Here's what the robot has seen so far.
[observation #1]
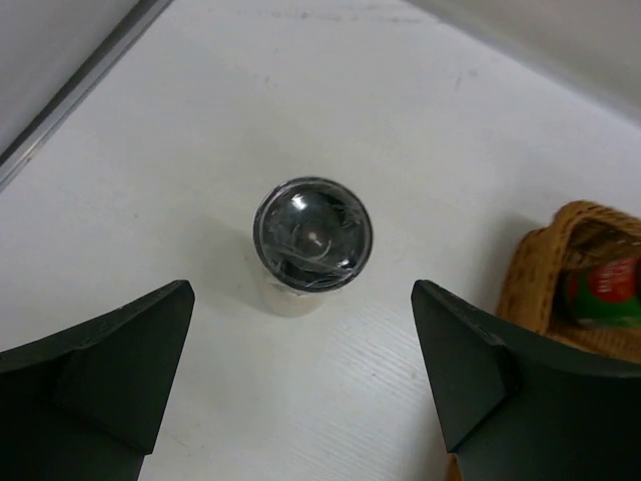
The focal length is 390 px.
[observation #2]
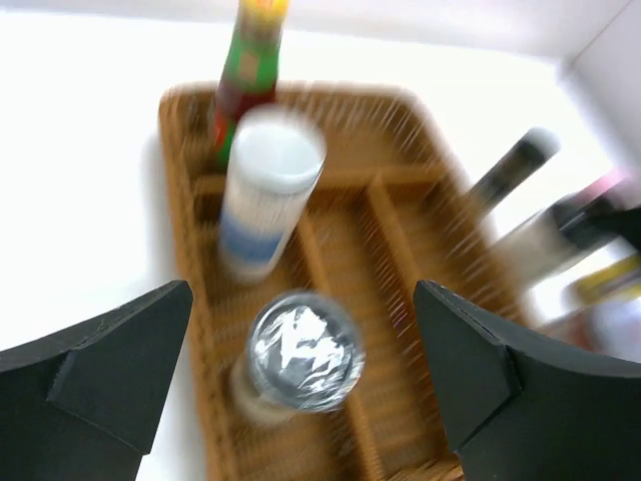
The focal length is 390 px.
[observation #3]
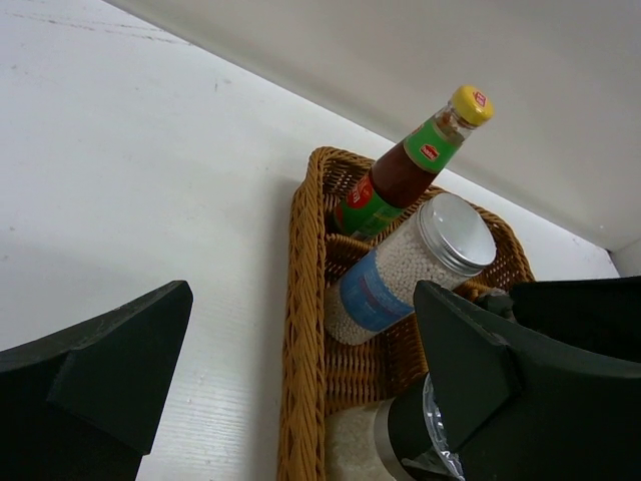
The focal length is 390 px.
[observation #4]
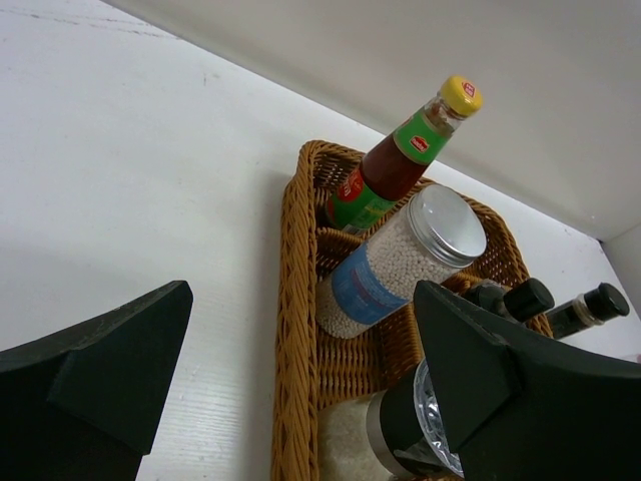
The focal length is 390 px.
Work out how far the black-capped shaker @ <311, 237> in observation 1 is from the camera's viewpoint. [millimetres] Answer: Roughly 200 mm
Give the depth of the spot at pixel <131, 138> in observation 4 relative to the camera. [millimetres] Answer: Roughly 370 mm
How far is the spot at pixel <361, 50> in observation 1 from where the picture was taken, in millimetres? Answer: Roughly 399 mm
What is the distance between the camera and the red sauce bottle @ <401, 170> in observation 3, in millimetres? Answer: Roughly 331 mm
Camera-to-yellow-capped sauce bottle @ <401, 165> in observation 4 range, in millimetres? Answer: Roughly 327 mm
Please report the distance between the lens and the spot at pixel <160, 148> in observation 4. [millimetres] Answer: Roughly 379 mm
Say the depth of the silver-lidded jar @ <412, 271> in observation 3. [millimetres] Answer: Roughly 262 mm
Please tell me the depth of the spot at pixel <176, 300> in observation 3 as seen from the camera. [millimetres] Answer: Roughly 137 mm
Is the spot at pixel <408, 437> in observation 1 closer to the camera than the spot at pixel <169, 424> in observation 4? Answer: No
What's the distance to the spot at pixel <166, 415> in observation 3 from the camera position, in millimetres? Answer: Roughly 259 mm
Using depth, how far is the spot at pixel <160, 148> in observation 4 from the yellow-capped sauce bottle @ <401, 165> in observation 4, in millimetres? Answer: Roughly 230 mm
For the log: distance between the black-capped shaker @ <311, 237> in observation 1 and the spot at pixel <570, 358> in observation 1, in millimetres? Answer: Roughly 139 mm
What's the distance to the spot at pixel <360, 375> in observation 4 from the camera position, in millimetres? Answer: Roughly 338 mm
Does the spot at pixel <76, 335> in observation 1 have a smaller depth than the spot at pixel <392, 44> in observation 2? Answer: Yes
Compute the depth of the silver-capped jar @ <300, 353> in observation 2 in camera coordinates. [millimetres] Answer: Roughly 202 mm
